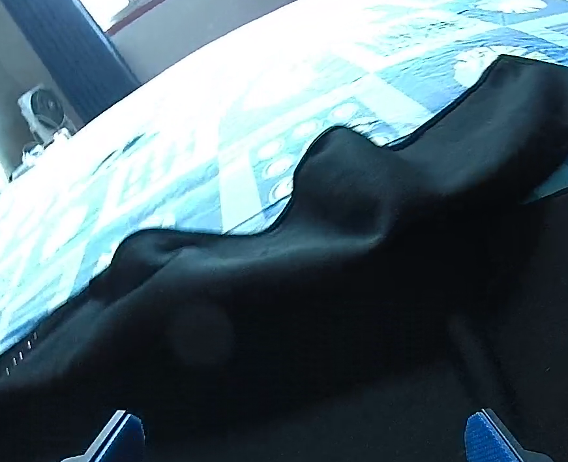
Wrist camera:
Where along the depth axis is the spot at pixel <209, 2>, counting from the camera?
approx. 249.3 cm
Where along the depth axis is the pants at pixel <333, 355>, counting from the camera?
approx. 19.7 cm
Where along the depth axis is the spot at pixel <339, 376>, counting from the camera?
approx. 18.9 cm
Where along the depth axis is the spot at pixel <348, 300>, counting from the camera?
approx. 20.7 cm
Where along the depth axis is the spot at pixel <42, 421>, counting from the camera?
approx. 23.6 cm
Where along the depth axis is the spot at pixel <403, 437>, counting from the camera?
approx. 15.2 cm
